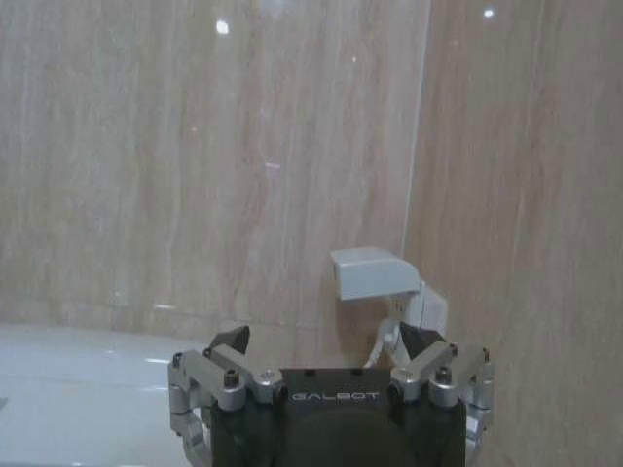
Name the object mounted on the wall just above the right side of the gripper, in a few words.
White wall-mounted device with a cord
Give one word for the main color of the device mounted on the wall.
White
Tell me if the spot at 377,250 is nearer to the camera than 90 cm. Answer yes or no.
Yes.
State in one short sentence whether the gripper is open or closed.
The gripper looks open, with its two fingers spread apart.
Need depth of the spot at 50,233 from the camera. Use centimeters.
47.1 cm.
Say which is more distant from the camera: the wall box at 375,273 or the spot at 282,284.
The spot at 282,284.
